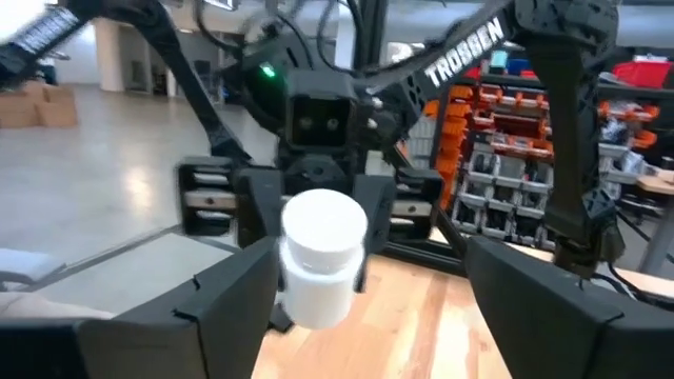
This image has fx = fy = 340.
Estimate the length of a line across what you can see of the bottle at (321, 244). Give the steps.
Actual size ~ 7.1 cm
Edge pixels: (315, 329), (326, 189)
Size in pixels = sqrt((326 - 315)**2 + (329 - 189)**2) = 140 px
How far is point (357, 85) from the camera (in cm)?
23.1
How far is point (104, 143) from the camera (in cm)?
438.3
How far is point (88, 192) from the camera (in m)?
2.894
